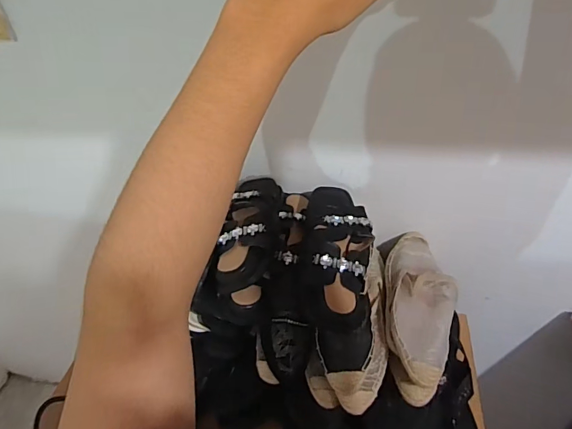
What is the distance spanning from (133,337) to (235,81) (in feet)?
0.536

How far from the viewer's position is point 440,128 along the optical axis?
2.240ft

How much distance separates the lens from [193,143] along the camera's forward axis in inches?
9.55

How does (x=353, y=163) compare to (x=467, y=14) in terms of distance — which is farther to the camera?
(x=353, y=163)

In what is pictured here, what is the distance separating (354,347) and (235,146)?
43.7 centimetres

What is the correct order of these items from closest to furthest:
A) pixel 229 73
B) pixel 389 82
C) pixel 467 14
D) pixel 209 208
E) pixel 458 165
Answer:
pixel 229 73 < pixel 209 208 < pixel 467 14 < pixel 389 82 < pixel 458 165

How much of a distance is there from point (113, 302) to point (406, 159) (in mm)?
584

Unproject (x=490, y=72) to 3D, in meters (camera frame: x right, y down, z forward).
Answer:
(0.296, -0.205, 0.608)

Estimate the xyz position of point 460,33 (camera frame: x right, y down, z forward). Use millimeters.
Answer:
(242, -252, 583)

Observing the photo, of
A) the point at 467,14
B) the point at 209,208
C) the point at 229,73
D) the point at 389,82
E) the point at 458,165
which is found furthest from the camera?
the point at 458,165

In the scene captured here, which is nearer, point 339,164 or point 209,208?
point 209,208

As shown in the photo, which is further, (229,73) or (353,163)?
(353,163)

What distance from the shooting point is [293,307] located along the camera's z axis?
0.657 metres

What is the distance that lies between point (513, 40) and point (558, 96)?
11.2 cm

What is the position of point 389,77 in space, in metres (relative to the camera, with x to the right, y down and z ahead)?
(0.156, -0.209, 0.638)

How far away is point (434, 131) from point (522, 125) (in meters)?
0.126

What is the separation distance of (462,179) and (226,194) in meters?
0.579

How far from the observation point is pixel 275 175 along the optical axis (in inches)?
30.39

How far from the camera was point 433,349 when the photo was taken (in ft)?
1.964

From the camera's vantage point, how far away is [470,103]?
0.644 m

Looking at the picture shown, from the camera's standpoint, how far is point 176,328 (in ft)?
0.913

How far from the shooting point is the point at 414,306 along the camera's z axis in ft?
2.112

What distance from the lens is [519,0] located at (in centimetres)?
53.6
